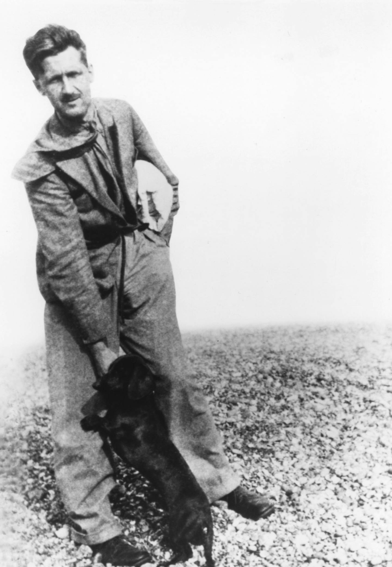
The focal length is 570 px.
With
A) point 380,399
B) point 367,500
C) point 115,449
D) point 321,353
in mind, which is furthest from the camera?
point 321,353

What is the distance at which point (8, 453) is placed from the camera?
3.90m

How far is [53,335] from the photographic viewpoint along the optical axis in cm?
295

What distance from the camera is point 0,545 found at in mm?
3072

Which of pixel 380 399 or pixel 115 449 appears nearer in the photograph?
pixel 115 449

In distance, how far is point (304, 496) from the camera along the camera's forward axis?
3426mm

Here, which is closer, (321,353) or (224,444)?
(224,444)

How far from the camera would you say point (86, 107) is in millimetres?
2719

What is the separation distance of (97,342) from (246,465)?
59.0 inches

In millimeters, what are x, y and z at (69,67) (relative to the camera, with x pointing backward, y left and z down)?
(-2623, 586, -1000)

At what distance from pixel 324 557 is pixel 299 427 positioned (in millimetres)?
1270

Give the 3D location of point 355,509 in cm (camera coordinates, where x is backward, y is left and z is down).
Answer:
(-332, -93, 133)

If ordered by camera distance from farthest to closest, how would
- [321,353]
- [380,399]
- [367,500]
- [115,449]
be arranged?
[321,353] > [380,399] > [367,500] > [115,449]

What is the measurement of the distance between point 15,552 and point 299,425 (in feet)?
7.08

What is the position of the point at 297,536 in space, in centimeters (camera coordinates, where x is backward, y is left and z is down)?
(-310, -56, 139)

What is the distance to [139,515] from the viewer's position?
3203 millimetres

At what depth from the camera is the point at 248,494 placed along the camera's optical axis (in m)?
3.26

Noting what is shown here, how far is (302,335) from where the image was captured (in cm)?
604

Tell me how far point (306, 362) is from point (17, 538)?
10.3 feet

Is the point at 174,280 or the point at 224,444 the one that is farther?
the point at 224,444

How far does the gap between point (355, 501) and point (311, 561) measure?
0.56m

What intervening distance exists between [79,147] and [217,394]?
8.74ft

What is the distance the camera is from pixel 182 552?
9.15 feet
